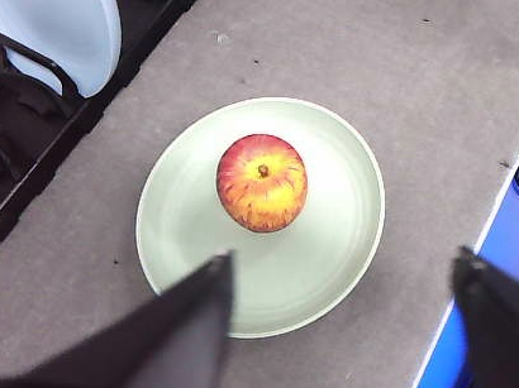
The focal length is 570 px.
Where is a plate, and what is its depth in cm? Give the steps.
Position in the image: (336, 214)
Endpoints: (160, 155), (365, 271)
Apparent span = sqrt((365 - 160)^2 + (271 - 155)^2) = 236 px
Real span: about 19.4 cm
Distance = focal length * real span / apparent span = 570 * 19.4 / 236 = 46.9 cm
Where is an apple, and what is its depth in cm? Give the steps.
Position in the image: (262, 181)
Endpoints: (262, 134), (262, 231)
Apparent span = 231 - 134 = 97 px
Real span: about 7.2 cm
Distance = focal length * real span / apparent span = 570 * 7.2 / 97 = 42.3 cm
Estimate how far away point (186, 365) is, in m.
0.101
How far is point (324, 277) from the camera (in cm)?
45.2
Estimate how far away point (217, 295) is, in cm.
11.4
